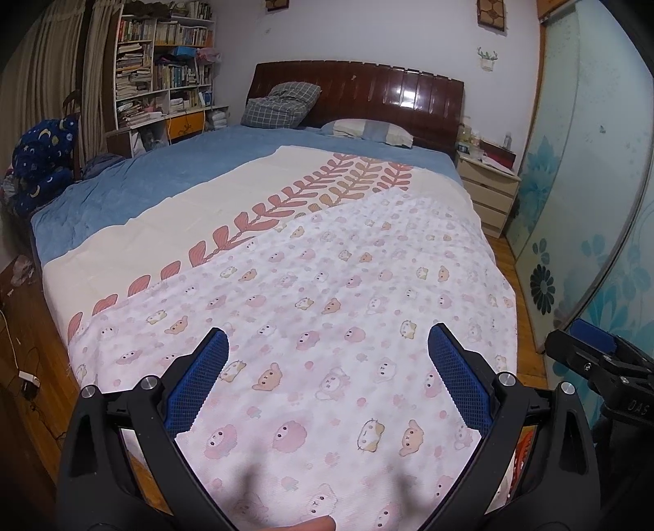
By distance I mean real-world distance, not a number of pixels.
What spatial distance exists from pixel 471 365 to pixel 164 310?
1.093 feet

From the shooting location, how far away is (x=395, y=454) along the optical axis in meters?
0.156

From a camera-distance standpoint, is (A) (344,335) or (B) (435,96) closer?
(A) (344,335)

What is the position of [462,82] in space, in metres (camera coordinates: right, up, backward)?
(1.069, 1.415, -1.359)

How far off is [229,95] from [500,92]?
8.874 ft

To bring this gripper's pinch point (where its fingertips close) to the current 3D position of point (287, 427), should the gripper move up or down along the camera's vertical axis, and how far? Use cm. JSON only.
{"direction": "down", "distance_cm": 9.5}

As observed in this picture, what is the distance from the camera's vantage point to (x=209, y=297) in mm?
321

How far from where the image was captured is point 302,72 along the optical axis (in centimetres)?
179.5

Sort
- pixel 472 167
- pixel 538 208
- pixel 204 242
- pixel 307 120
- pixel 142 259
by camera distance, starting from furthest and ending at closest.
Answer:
1. pixel 307 120
2. pixel 472 167
3. pixel 538 208
4. pixel 204 242
5. pixel 142 259

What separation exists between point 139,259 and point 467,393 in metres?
0.505

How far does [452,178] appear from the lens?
107.1cm

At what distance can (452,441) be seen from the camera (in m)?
0.165

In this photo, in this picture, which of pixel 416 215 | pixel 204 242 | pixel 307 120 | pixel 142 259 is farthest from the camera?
pixel 307 120

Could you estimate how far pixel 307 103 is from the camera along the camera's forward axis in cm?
175.5

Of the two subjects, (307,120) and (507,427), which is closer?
(507,427)

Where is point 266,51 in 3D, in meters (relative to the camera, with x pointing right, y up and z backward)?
(-0.604, 2.169, -1.824)

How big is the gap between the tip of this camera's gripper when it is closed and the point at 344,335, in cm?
15.1

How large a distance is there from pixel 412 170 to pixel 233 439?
102.9 cm

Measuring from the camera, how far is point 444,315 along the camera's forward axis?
306mm

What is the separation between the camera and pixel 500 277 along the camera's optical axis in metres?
0.418

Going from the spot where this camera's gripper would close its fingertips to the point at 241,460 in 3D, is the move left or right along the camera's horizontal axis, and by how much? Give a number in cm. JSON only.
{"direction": "left", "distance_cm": 6.2}

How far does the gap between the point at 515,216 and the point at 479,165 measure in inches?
21.89

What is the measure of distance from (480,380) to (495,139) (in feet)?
7.399

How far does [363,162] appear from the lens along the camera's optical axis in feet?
3.171

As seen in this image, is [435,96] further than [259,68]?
No

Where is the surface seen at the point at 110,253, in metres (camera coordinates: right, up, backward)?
(-0.446, 0.023, -0.381)

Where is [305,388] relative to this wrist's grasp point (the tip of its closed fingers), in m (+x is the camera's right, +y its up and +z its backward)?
(-0.017, -0.076, -0.076)
